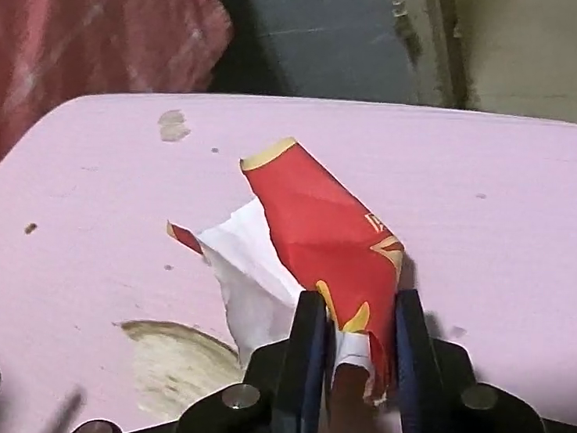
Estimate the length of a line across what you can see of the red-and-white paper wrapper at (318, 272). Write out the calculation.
Real size ≈ 5.5 cm
Opposite edges: (238, 345), (378, 220)
Apparent size = sqrt((378 - 238)^2 + (345 - 220)^2) = 188 px
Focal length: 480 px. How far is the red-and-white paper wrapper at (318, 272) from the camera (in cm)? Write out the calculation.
Distance = focal length * real size / apparent size = 480 * 5.5 / 188 = 14.0 cm
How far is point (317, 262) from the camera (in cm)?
12.7
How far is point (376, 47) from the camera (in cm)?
68.7
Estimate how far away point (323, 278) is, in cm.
12.1
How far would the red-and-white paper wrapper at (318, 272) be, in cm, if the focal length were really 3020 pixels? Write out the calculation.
Distance = focal length * real size / apparent size = 3020 * 5.5 / 188 = 88.4 cm
